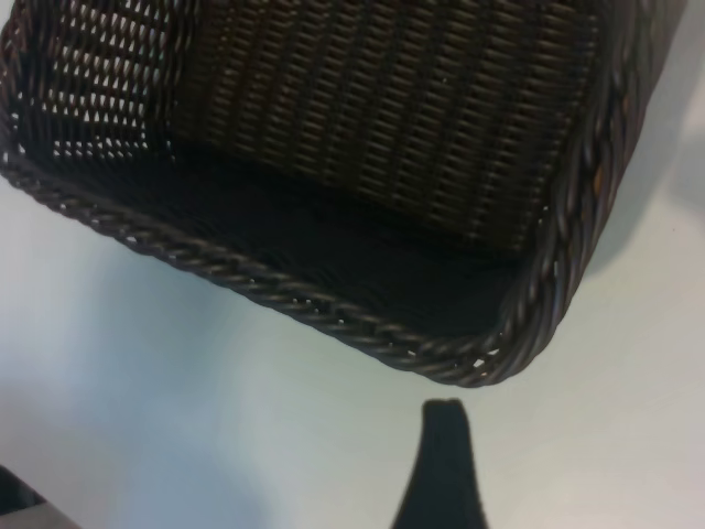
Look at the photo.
* **the point at <530, 174> observed depth:** 278 millimeters
* **the point at <596, 354> depth:** 278 millimeters
* **distance from the point at <415, 106> to the point at <530, 174>:** 72 millimeters
* **the point at <20, 338> depth value:** 424 millimeters
